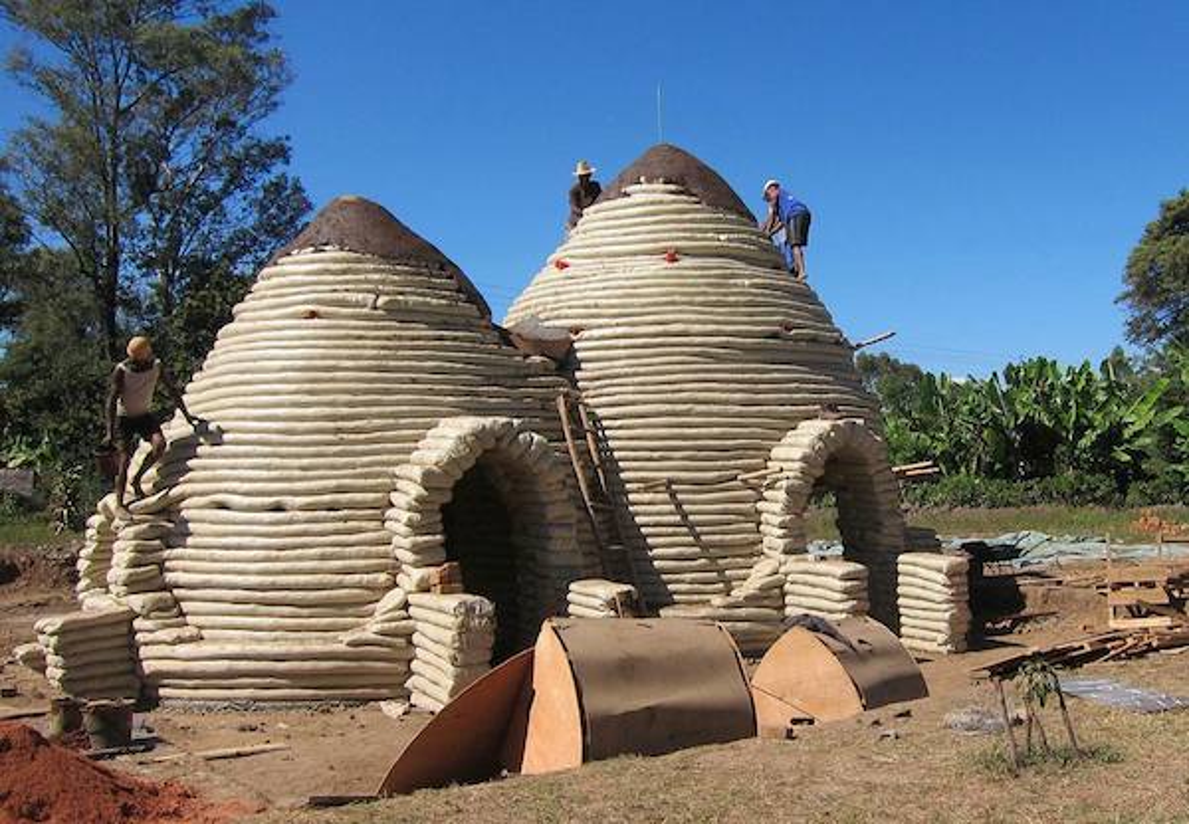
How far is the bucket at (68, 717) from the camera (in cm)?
962.5
